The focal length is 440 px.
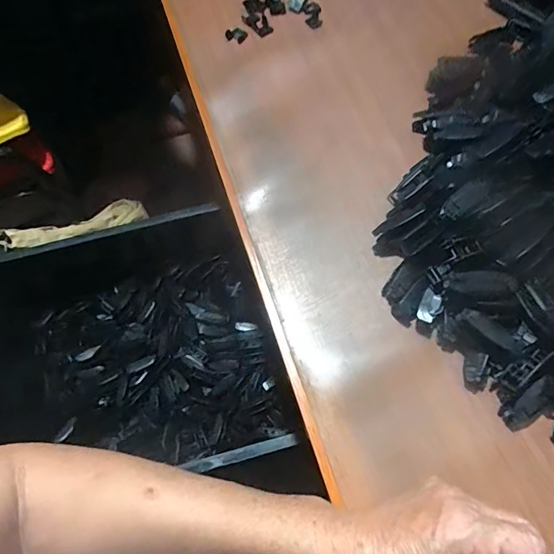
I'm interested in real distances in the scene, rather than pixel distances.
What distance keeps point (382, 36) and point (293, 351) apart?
411mm

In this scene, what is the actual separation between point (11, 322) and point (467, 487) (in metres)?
0.846

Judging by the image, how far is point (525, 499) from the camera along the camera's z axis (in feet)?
1.044

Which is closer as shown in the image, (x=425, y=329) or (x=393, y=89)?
(x=425, y=329)

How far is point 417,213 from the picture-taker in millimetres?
376

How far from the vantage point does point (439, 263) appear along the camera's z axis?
1.157 feet

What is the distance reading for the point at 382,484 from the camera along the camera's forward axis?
0.321 metres

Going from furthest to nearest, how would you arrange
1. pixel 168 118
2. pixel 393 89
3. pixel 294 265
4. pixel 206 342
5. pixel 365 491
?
pixel 168 118 > pixel 206 342 > pixel 393 89 > pixel 294 265 > pixel 365 491

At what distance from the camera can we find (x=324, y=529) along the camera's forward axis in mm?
273

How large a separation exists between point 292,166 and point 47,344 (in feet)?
2.177

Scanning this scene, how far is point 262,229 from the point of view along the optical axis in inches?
16.47

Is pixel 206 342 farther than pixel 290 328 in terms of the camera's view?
Yes

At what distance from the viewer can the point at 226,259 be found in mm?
875

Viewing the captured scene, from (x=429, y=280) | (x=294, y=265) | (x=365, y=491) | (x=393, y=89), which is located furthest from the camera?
(x=393, y=89)

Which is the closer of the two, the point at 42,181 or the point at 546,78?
the point at 546,78

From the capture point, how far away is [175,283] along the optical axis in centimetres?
87.5

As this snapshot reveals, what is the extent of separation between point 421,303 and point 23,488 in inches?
12.17

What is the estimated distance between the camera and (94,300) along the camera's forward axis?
88.1 cm

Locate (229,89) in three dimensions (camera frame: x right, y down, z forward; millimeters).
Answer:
(-52, -206, 487)

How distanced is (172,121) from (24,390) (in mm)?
796

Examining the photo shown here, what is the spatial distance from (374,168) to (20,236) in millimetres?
643

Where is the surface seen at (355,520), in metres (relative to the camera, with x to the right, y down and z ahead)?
(0.049, 0.151, 0.275)

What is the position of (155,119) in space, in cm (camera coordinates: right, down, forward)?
(-34.5, -44.7, 126.1)
